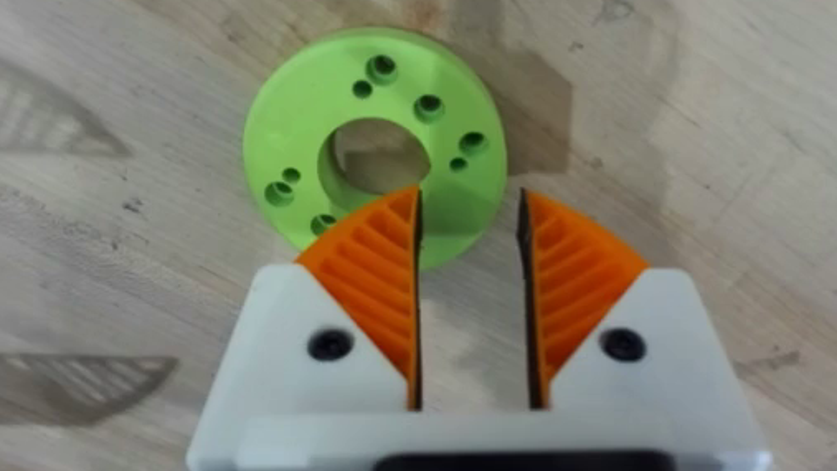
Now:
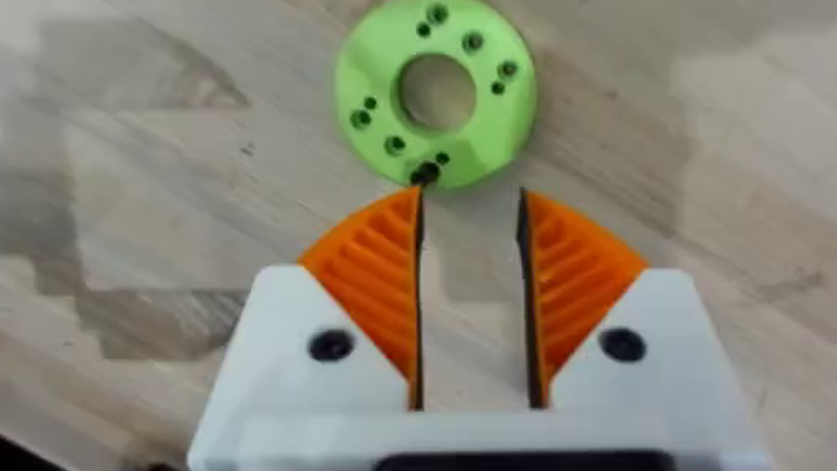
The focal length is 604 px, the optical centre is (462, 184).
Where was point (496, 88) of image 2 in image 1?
[455, 160]
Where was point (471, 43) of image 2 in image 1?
[424, 106]
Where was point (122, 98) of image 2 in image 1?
out of view
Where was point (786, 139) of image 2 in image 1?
[787, 220]
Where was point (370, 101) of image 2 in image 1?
[291, 172]
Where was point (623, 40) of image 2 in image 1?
[615, 101]
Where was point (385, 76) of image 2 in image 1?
[311, 140]
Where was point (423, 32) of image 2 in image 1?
[362, 90]
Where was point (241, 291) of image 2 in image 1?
[138, 357]
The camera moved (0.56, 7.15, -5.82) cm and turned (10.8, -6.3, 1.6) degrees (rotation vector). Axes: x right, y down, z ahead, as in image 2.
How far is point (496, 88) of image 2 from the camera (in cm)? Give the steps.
Same point in image 1: (455, 160)
Lens distortion: small
Corrected for the turn = (455, 160) rotated by (-10.8, 6.3, -1.6) degrees = (523, 274)
Shift in y = 274 - 88 = 186 px
Pixels from centre = 274 - 184 = 90 px
Depth = (focal length * move down - pixels from centre * move ahead) / shift = (604 * 7.15 - 90 * (-5.82)) / 186 = (4318.6 - (-523.8)) / 186 = 4842.4 / 186 = 26.0 cm
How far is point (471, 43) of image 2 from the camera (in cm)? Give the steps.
Same point in image 1: (424, 106)
Lens distortion: small
Corrected for the turn = (424, 106) rotated by (-10.8, 6.3, -1.6) degrees = (490, 221)
Shift in y = 221 - 43 = 178 px
Pixels from centre = 221 - 184 = 37 px
Depth = (focal length * move down - pixels from centre * move ahead) / shift = (604 * 7.15 - 37 * (-5.82)) / 178 = (4318.6 - (-215.34)) / 178 = 4533.94 / 178 = 25.5 cm
